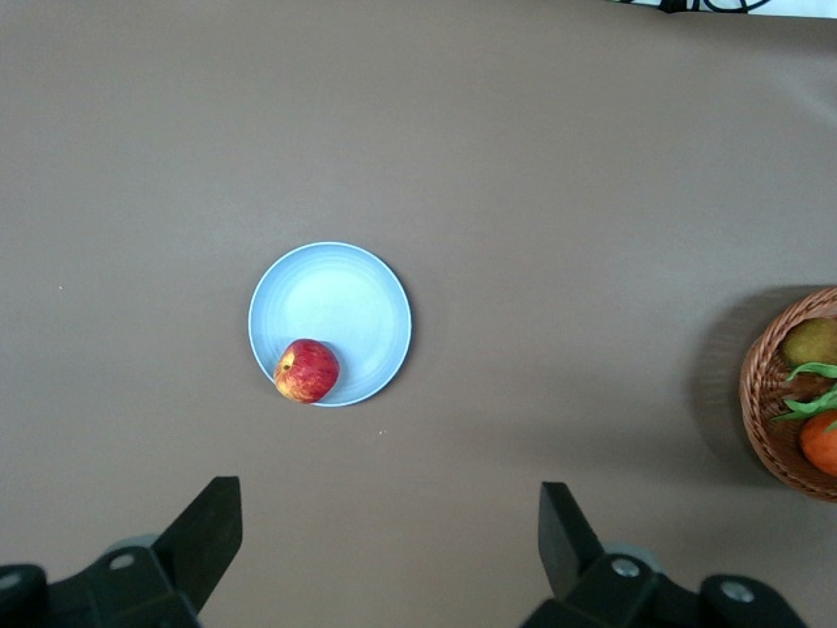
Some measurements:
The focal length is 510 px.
How much more must the gripper move forward for its fingers to be level with the apple? No need to be exact.
=> Approx. 0.41 metres
Tell me which way, left or right, the TCP should go for the apple.
=> Left
